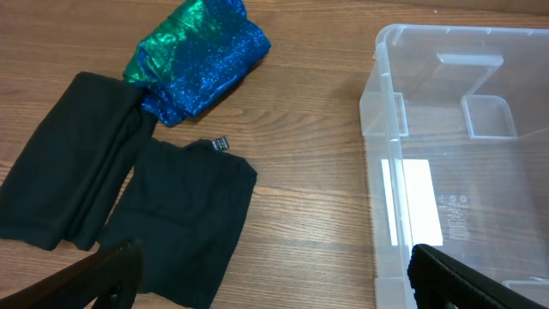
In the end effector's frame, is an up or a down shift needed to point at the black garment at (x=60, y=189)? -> down
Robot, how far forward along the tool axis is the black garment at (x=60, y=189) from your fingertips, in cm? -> 21.8
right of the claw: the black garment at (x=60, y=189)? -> nope
